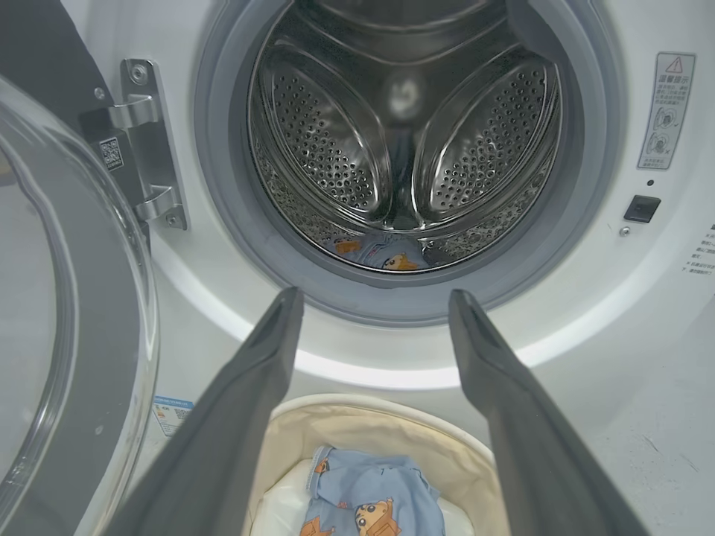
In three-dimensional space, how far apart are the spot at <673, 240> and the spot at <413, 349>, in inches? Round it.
10 in

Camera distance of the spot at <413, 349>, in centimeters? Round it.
40 cm

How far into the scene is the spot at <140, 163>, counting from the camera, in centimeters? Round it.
32 cm

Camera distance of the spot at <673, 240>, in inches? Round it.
11 in

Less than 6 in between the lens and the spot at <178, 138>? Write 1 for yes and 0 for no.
0

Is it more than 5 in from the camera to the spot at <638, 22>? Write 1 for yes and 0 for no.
1

